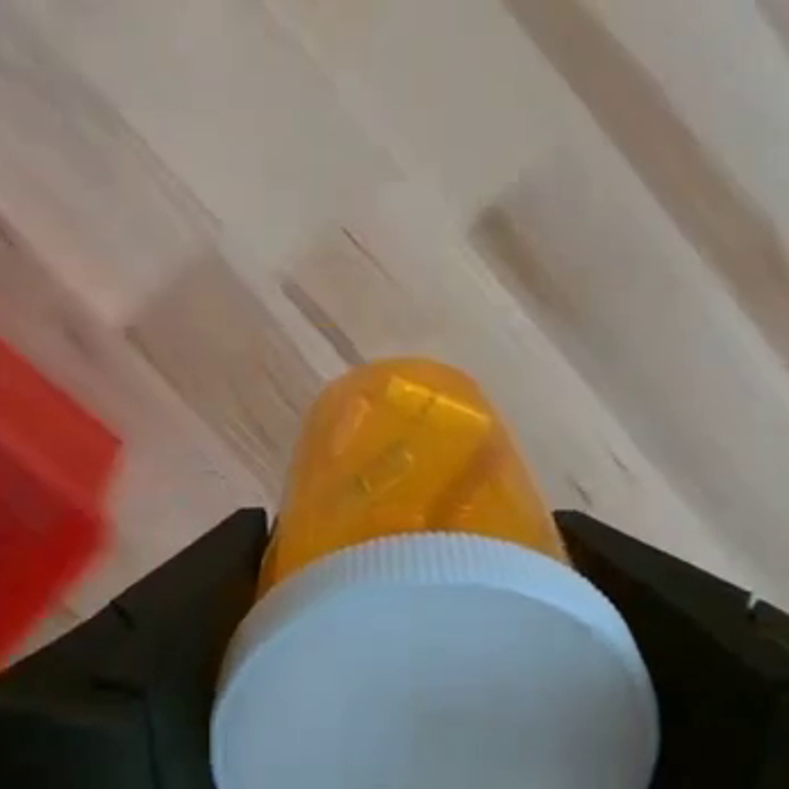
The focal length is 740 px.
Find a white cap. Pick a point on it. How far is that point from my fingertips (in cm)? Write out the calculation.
Where the fingertips would meet: at (422, 536), depth ~ 10.9 cm
White cap: at (439, 694), depth ~ 7.0 cm
Ahead = object depth - fingertip depth = 7.0 - 10.9 = -3.9 cm
Right of the fingertips ~ -0.2 cm
Down from the fingertips ~ 0.9 cm
Distance = sqrt(ahead**2 + right**2 + down**2) = sqrt((-3.9)**2 + (-0.2)**2 + 0.9**2) = 4.0 cm
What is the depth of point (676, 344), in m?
0.202
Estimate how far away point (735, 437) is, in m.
0.208
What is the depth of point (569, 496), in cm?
21.7
